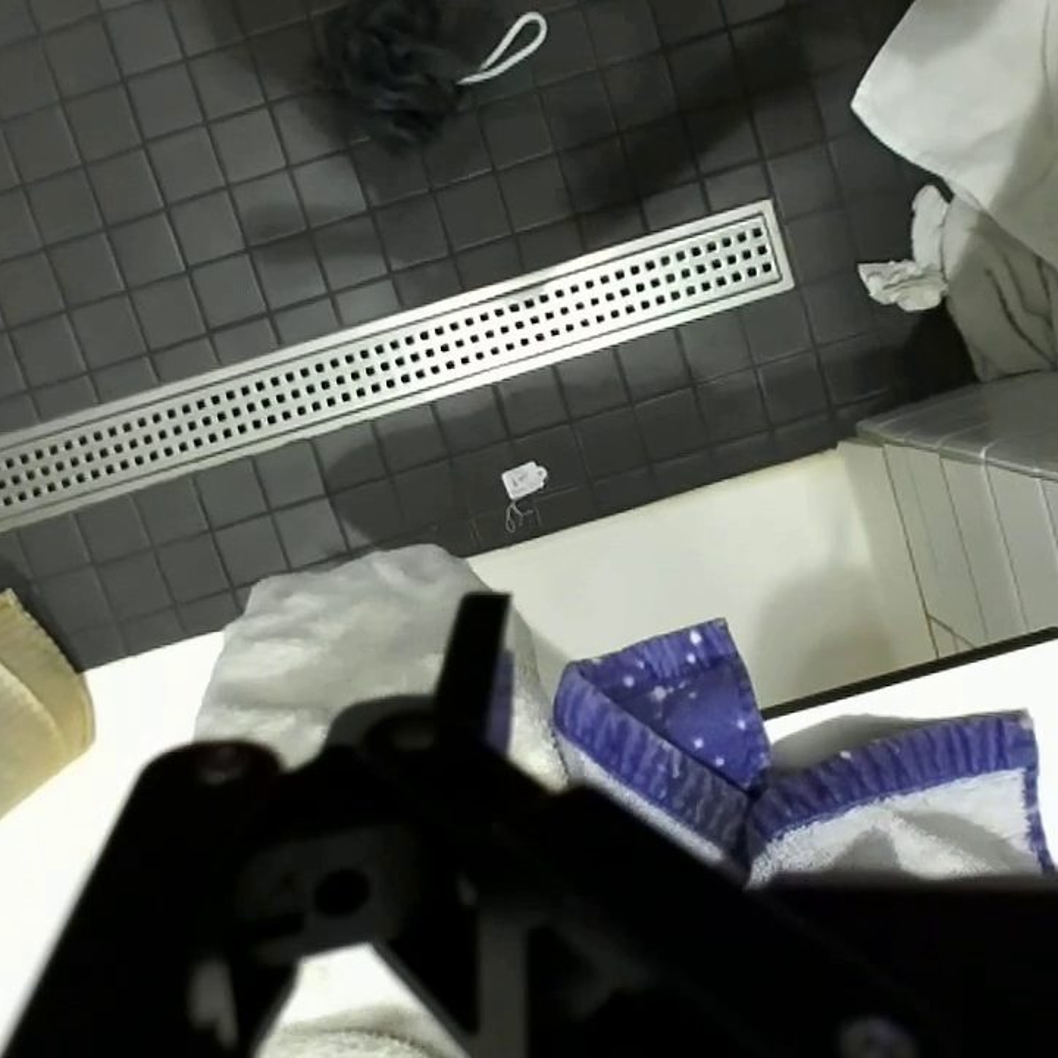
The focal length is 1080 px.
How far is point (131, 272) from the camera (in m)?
0.89
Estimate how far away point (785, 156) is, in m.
0.86
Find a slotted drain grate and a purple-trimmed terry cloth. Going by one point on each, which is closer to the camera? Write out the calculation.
Slotted drain grate: at (257, 403), depth ≈ 90.7 cm
Purple-trimmed terry cloth: at (904, 772), depth ≈ 38.2 cm
Depths: 38.2 < 90.7
Answer: purple-trimmed terry cloth
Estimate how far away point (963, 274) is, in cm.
84.5
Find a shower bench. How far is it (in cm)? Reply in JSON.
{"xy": [992, 686], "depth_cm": 39.9}
